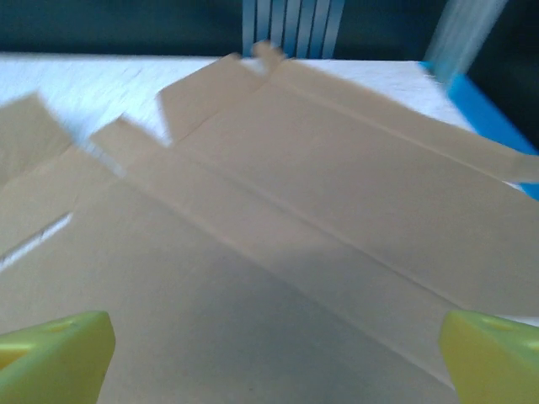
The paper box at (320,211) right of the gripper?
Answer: yes
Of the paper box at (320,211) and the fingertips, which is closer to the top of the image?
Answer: the paper box at (320,211)
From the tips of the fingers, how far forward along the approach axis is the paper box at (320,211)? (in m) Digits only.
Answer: 0.169
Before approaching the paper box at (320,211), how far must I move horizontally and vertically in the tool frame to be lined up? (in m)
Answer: right by 0.038; down by 0.050
